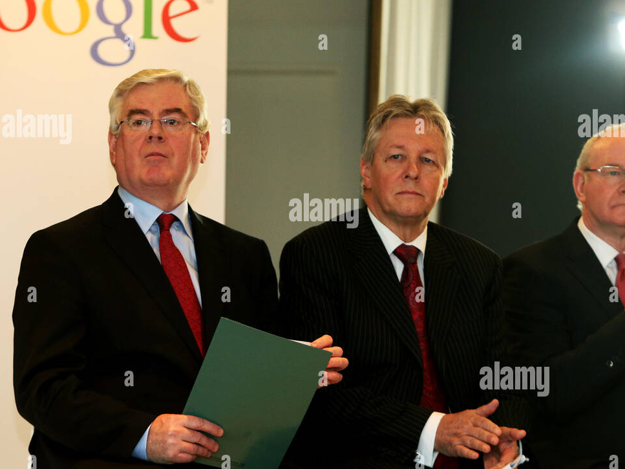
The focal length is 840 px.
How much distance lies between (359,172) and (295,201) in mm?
376

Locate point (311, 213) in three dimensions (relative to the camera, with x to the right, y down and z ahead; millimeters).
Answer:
(-3, -115, 4564)

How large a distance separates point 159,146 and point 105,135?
774 millimetres

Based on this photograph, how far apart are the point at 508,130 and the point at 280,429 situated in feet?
8.13

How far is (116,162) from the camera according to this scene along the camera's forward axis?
2729 mm

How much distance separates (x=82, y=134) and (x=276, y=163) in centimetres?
129

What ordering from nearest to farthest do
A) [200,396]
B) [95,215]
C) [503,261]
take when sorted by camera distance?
[200,396]
[95,215]
[503,261]

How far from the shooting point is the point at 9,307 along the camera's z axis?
10.7ft

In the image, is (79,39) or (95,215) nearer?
(95,215)

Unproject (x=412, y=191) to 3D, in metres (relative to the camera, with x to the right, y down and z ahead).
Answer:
(0.33, -0.14, 2.76)

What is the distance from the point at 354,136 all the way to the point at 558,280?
1.73m

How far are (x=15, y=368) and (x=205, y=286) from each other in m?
0.59

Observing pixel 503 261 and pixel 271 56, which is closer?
pixel 503 261

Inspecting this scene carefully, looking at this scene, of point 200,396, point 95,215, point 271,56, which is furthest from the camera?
point 271,56

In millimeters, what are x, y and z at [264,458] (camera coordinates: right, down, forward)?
(-134, 627, 2362)

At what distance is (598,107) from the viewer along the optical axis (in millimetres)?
4182

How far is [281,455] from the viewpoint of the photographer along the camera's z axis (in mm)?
2383

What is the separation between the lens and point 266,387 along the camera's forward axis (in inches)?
86.1

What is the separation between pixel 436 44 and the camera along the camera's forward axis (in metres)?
4.24

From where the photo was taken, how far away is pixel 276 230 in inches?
173

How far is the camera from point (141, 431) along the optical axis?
2235mm

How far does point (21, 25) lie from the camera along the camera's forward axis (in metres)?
3.29

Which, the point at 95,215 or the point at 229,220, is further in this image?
the point at 229,220
